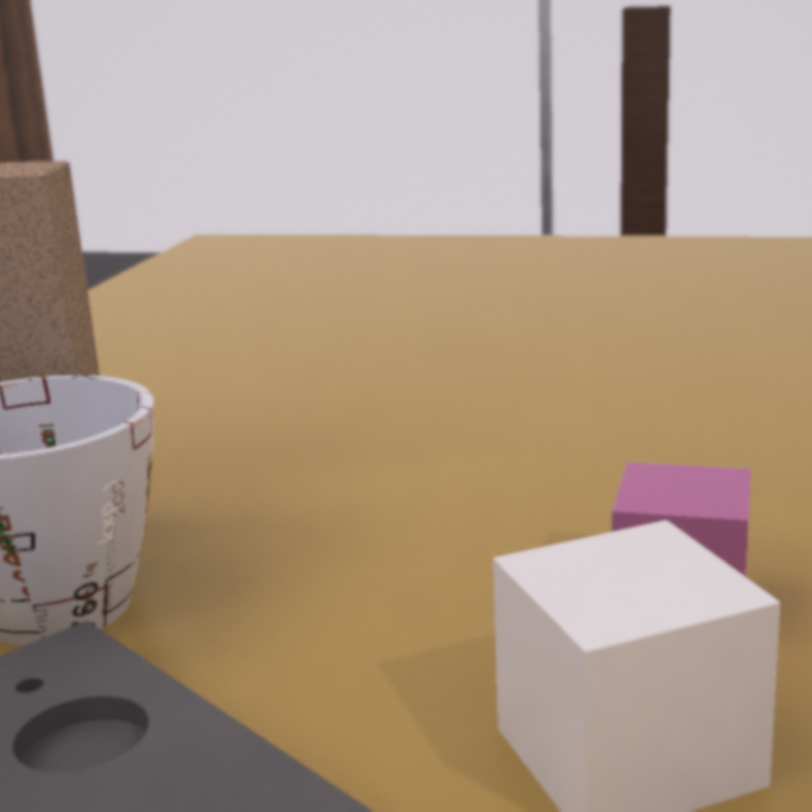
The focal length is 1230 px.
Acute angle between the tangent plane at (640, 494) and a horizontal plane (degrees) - 0°
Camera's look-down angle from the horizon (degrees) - 19°
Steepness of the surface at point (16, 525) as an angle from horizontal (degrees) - 79°
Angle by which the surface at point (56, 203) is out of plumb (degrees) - 1°
